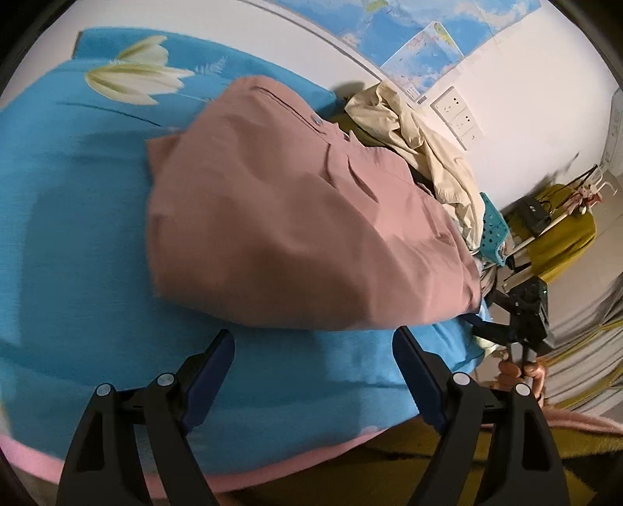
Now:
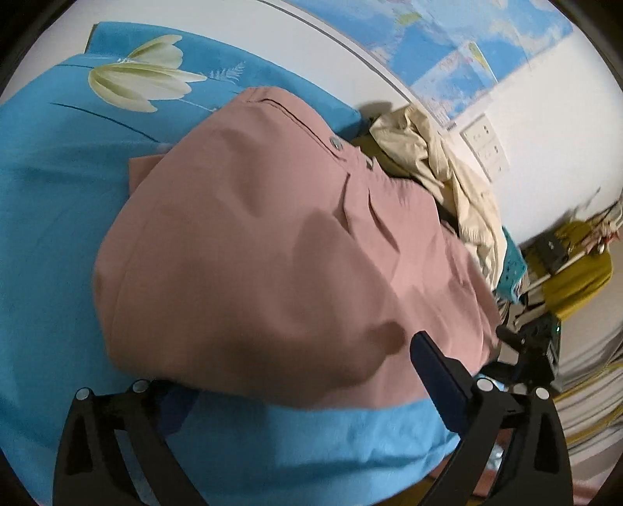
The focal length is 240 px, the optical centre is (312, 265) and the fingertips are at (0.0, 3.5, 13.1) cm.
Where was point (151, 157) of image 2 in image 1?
[166, 138]
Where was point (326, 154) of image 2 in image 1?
[309, 129]
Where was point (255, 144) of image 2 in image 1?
[251, 124]
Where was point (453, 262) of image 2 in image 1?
[430, 216]
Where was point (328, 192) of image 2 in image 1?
[313, 155]
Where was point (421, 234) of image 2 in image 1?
[398, 192]
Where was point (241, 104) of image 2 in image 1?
[234, 93]
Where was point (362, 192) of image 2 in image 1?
[342, 158]
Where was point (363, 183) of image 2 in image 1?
[343, 151]
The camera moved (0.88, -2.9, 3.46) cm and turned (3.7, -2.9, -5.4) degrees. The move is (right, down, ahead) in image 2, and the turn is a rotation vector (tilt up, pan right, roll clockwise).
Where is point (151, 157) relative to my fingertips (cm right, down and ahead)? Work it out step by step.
In image 1: (166, 138)
Lens distortion: too large to triangulate
Depth ≈ 11.3 cm
Right of the camera ≈ -10.0 cm
Down from the camera ≈ -6.7 cm
Offset = (right, down, depth) - fingertips = (-10.0, -6.7, 11.3) - (0.0, 3.5, 13.1) = (-10.0, -10.2, -1.8) cm
Would the fingertips close on that exact spot? no
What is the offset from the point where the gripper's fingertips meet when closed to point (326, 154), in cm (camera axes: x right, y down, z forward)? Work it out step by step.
In image 1: (309, 129)
Lens distortion: too large to triangulate
Depth ≈ 17.7 cm
Right of the camera ≈ 1.2 cm
Down from the camera ≈ -8.9 cm
Offset = (right, down, depth) - fingertips = (1.2, -8.9, 17.7) - (0.0, 3.5, 13.1) = (1.2, -12.4, 4.6) cm
Would the fingertips close on that exact spot? no
